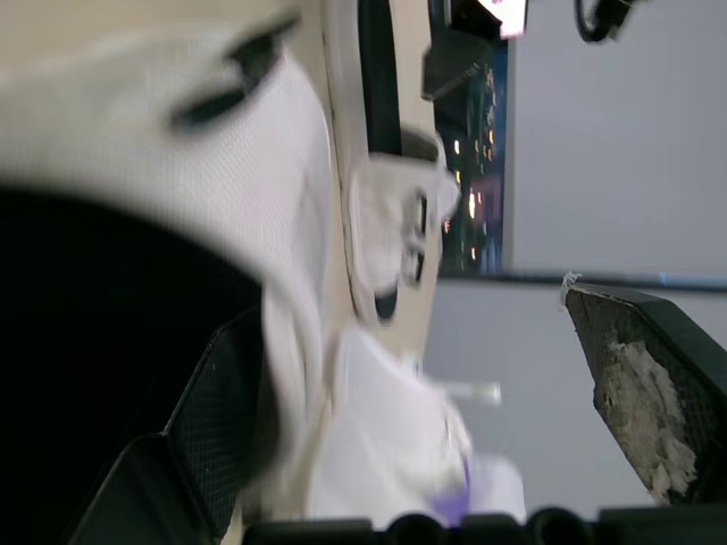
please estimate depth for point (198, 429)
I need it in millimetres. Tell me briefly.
I'd estimate 61 mm.
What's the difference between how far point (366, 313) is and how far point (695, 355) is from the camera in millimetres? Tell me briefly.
Around 299 mm, I think.
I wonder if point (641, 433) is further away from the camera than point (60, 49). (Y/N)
N
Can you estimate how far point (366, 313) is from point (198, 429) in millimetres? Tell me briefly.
Close to 302 mm.
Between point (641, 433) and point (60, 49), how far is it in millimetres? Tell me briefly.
That's roughly 150 mm.
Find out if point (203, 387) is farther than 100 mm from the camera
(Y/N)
N
